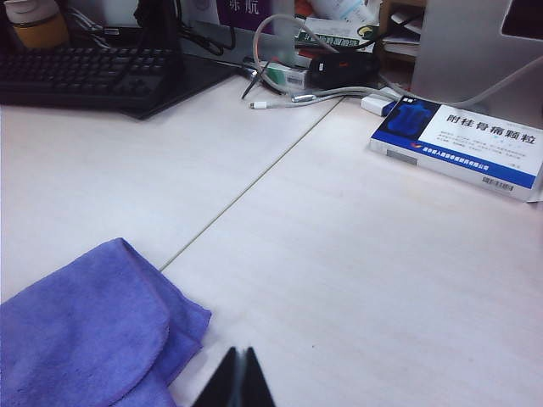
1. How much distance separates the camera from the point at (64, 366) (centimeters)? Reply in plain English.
About 28.7cm from the camera.
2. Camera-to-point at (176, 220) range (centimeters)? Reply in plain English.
Somewhere near 42.3cm.
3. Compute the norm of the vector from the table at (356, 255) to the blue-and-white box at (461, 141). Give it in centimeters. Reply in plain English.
~20.9cm
